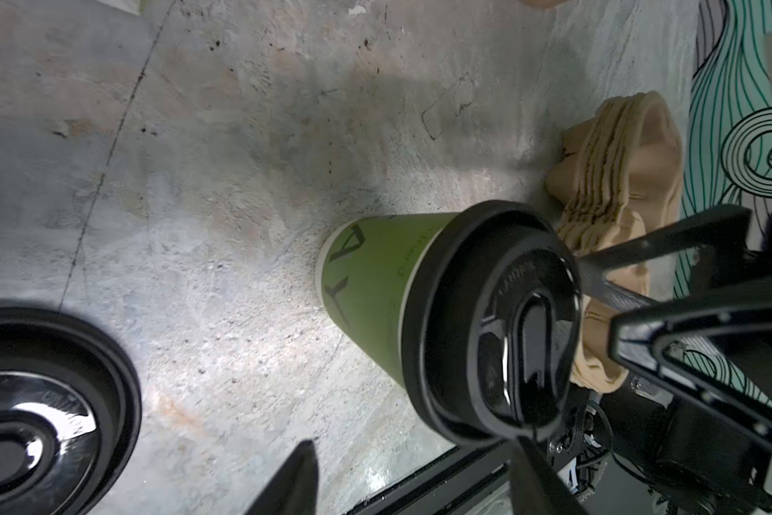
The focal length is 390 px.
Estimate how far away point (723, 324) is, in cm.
12.3
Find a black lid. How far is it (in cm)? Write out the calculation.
Location: (495, 297)
Endpoints: (475, 444), (508, 202)
Span in pixels = √((508 − 475)² + (444 − 202)²) = 244 px
True span ≈ 8.4 cm
Distance = focal length × true span ÷ span in pixels = 390 × 8.4 ÷ 244 = 13.4 cm
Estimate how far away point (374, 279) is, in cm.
15.5
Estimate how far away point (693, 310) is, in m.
0.124
